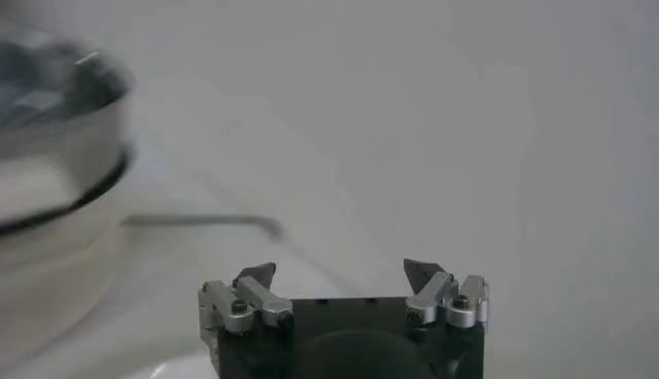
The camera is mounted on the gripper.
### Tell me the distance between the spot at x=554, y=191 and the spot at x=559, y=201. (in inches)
0.4 in or so.

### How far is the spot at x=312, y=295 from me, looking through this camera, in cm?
It's roughly 46.4 cm from the lens.

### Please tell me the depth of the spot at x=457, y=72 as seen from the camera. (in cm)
Somewhere near 35.1 cm.

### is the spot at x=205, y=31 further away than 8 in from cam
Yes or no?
yes

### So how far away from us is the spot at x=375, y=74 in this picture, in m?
Roughly 0.396 m.

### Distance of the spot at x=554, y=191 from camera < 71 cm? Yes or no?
yes

